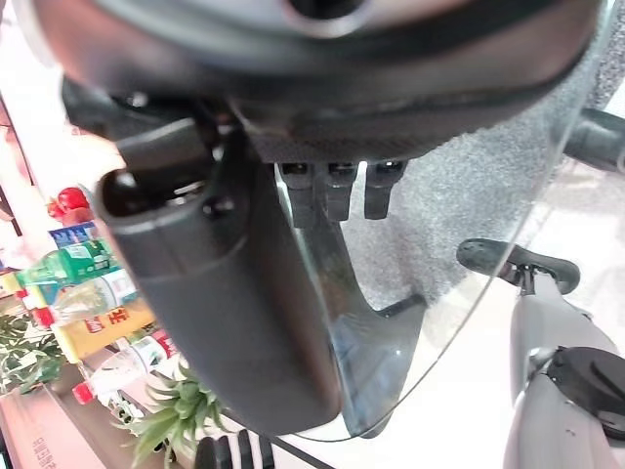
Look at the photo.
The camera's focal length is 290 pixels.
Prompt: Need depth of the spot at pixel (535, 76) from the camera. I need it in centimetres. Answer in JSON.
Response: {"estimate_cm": 4.3}

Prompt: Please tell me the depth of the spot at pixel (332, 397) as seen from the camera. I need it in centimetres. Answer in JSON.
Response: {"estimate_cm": 8.9}

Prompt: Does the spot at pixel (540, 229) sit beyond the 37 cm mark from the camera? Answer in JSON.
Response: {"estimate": true}

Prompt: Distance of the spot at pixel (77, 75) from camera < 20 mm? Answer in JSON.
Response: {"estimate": false}

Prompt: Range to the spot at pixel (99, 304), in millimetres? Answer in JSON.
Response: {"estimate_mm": 455}

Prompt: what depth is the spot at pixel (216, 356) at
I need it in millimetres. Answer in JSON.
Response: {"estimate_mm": 68}

